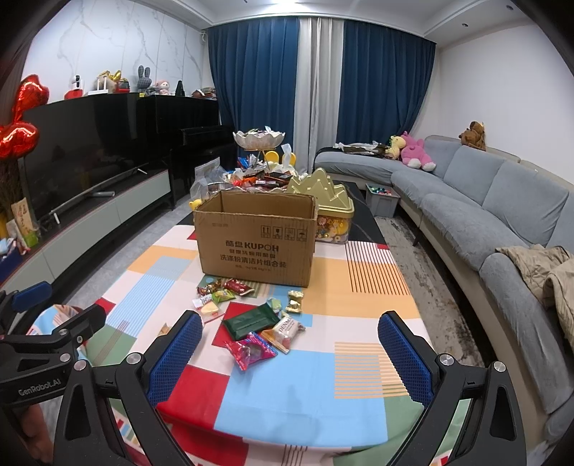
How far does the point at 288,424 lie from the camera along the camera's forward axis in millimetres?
215

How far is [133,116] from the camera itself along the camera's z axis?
127.5 cm

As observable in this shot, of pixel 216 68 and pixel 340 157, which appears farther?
pixel 216 68

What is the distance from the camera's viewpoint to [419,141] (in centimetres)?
219.5

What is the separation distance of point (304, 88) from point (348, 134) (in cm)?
81.7

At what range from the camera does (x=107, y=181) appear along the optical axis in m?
1.21

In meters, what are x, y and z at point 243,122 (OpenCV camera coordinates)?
(-0.601, -1.588, 2.450)

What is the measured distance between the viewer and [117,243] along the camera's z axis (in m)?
1.28

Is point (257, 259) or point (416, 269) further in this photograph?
point (416, 269)

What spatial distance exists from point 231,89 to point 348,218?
274.7 centimetres

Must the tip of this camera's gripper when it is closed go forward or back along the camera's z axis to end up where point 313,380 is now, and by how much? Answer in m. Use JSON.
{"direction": "forward", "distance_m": 0.144}

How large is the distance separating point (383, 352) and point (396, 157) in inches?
98.77

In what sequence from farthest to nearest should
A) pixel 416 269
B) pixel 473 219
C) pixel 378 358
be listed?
1. pixel 416 269
2. pixel 473 219
3. pixel 378 358

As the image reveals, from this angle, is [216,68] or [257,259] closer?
[257,259]

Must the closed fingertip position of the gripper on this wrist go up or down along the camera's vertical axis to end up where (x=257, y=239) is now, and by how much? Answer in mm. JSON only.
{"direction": "up", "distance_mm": 49}

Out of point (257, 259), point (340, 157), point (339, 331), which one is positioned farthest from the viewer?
point (340, 157)

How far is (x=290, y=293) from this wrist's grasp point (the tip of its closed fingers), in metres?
0.30

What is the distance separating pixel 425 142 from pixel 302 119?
159.4cm

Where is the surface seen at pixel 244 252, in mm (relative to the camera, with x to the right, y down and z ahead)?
(-86, 12, 414)

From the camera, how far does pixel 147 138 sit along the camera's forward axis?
1.51 metres

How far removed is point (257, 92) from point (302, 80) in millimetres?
575

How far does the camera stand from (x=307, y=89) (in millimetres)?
2192

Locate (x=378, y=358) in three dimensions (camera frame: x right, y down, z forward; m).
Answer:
(0.141, 0.179, 0.302)

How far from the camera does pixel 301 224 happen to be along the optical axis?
0.37 metres

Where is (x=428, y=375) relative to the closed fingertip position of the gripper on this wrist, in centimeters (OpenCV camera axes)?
(4.9, 1.0, -7.1)

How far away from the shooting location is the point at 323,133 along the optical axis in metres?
2.51

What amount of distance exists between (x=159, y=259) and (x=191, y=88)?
2.83 m
